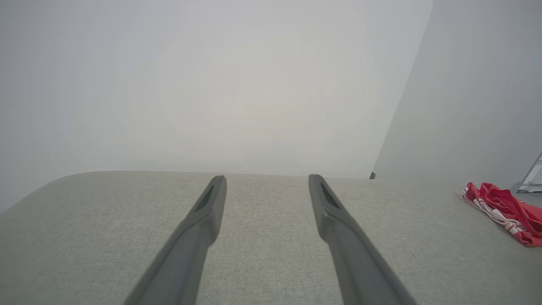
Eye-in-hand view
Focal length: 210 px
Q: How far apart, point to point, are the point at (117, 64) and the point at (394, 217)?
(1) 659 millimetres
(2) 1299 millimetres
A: 1
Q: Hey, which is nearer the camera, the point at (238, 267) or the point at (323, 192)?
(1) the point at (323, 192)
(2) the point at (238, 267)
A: 1
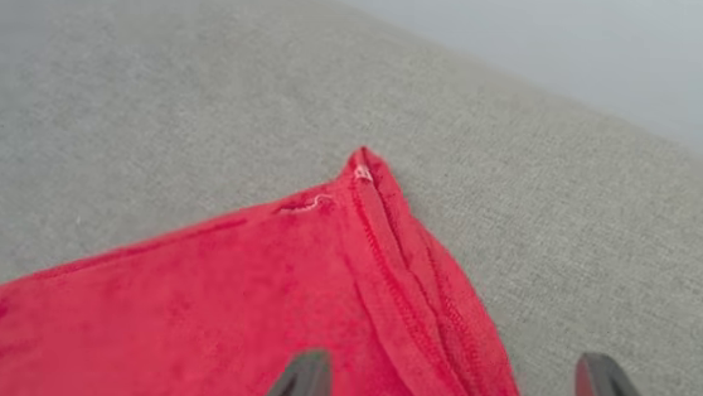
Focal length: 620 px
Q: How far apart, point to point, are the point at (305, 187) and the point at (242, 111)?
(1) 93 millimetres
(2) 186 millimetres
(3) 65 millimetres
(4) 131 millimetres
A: 3
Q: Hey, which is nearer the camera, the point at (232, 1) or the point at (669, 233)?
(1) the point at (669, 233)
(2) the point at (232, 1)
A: 1
